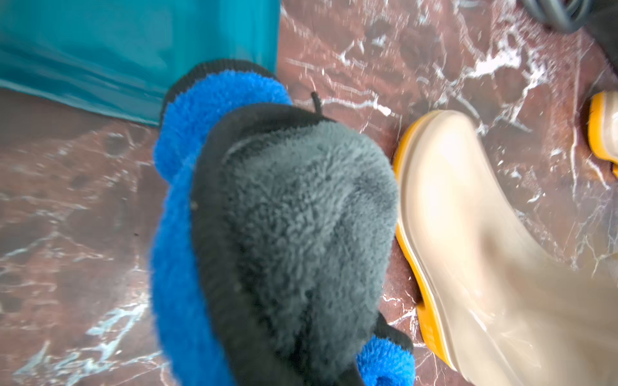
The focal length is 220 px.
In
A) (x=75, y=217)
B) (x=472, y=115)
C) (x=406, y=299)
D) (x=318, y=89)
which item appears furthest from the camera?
(x=472, y=115)

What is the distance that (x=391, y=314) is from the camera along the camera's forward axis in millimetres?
216

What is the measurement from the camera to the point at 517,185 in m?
0.294

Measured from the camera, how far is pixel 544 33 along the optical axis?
0.990 feet

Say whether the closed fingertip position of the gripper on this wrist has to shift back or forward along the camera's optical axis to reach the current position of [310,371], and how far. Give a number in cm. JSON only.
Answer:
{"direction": "back", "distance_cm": 4.7}

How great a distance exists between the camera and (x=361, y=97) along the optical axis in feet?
0.628

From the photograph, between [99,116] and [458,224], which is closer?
[99,116]

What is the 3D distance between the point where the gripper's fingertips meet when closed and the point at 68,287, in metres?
0.138

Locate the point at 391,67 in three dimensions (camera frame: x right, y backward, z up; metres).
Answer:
(0.078, -0.203, 0.109)

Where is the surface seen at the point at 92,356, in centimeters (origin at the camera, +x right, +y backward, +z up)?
(-12.7, -12.7, -9.1)

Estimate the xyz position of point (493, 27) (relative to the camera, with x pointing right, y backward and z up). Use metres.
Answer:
(0.222, -0.258, 0.185)

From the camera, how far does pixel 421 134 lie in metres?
0.183

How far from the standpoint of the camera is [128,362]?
0.440 feet

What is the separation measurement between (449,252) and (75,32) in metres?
0.290

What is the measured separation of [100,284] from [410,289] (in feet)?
0.833

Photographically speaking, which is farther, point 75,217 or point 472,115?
point 472,115

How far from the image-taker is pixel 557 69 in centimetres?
32.1

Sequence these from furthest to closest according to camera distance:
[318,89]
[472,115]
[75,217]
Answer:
[472,115], [318,89], [75,217]

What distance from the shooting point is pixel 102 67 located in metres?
0.122

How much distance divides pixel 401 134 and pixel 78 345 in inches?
10.90

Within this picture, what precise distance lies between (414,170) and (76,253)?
0.232 m

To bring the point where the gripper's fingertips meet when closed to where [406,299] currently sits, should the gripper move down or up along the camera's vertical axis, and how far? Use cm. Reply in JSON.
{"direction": "down", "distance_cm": 5.4}

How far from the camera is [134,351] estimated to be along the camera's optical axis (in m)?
0.135

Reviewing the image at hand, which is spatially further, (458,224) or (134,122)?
(458,224)

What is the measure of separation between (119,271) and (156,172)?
60mm

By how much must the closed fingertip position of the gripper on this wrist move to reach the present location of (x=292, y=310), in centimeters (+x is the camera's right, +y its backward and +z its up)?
(-0.4, 4.8, 2.6)

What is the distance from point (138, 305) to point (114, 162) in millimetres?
84
